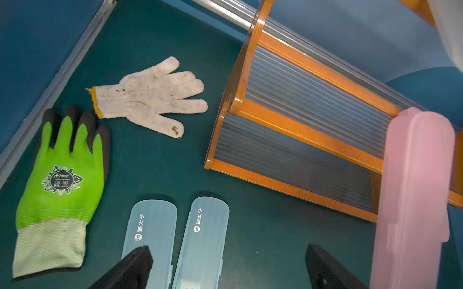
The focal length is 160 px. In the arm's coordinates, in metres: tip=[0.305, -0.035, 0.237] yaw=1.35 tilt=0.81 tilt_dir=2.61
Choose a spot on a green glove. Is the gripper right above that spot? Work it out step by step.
Green glove: pixel (60, 200)
Spot straight below the gripper: (192, 221)
Gap right in the picture: about -0.196 m
Gap up in the picture: about 0.033 m
Picture right, in the arm's axes = (cos(yaw), sin(yaw)) = (cos(1.35), sin(1.35)) = (0.219, 0.976)
Picture up, in the arm's axes = (-sin(yaw), cos(yaw)) = (-0.976, 0.219)
Move = gap right * picture right + gap up * picture up = -0.196 * (0.219, 0.976) + 0.033 * (-0.976, 0.219) = (-0.075, -0.184) m
New position = tip + move = (0.305, -0.035) + (-0.075, -0.184) = (0.230, -0.219) m
Length of the move = sqrt((-0.075)^2 + (-0.184)^2) = 0.199 m
Lined up (within 0.02 m)? 0.199 >= 0.02, so no
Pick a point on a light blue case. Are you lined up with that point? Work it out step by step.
Light blue case: pixel (153, 215)
Spot straight below the gripper: (192, 221)
Gap right in the picture: about -0.065 m
Gap up in the picture: about 0.010 m
Picture right, in the arm's axes = (cos(yaw), sin(yaw)) = (cos(1.35), sin(1.35)) = (0.219, 0.976)
Picture up, in the arm's axes = (-sin(yaw), cos(yaw)) = (-0.976, 0.219)
Move = gap right * picture right + gap up * picture up = -0.065 * (0.219, 0.976) + 0.010 * (-0.976, 0.219) = (-0.024, -0.061) m
New position = tip + move = (0.305, -0.035) + (-0.024, -0.061) = (0.281, -0.096) m
Length of the move = sqrt((-0.024)^2 + (-0.061)^2) = 0.066 m
Lined up (within 0.02 m)? 0.066 >= 0.02, so no
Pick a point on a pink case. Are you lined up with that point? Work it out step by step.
Pink case: pixel (412, 226)
Spot straight below the gripper: (192, 221)
Gap right in the picture: about 0.165 m
Gap up in the picture: about 0.006 m (as if seen from straight overhead; perspective puts the point's pixel below the landing spot)
Picture right, in the arm's axes = (cos(yaw), sin(yaw)) = (cos(1.35), sin(1.35)) = (0.219, 0.976)
Picture up, in the arm's axes = (-sin(yaw), cos(yaw)) = (-0.976, 0.219)
Move = gap right * picture right + gap up * picture up = 0.165 * (0.219, 0.976) + 0.006 * (-0.976, 0.219) = (0.030, 0.162) m
New position = tip + move = (0.305, -0.035) + (0.030, 0.162) = (0.335, 0.127) m
Length of the move = sqrt(0.030^2 + 0.162^2) = 0.165 m
Lined up (within 0.02 m)? 0.165 >= 0.02, so no
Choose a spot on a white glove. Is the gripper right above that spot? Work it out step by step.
White glove: pixel (150, 92)
Spot straight below the gripper: (192, 221)
Gap right in the picture: about -0.096 m
Gap up in the picture: about 0.228 m
Picture right, in the arm's axes = (cos(yaw), sin(yaw)) = (cos(1.35), sin(1.35)) = (0.219, 0.976)
Picture up, in the arm's axes = (-sin(yaw), cos(yaw)) = (-0.976, 0.219)
Move = gap right * picture right + gap up * picture up = -0.096 * (0.219, 0.976) + 0.228 * (-0.976, 0.219) = (-0.244, -0.044) m
New position = tip + move = (0.305, -0.035) + (-0.244, -0.044) = (0.061, -0.079) m
Length of the move = sqrt((-0.244)^2 + (-0.044)^2) = 0.248 m
Lined up (within 0.02 m)? 0.248 >= 0.02, so no
